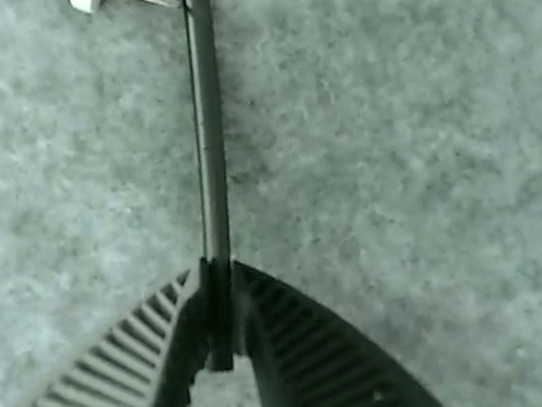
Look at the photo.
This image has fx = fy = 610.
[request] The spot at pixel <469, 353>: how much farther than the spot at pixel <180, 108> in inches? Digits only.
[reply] 0.8
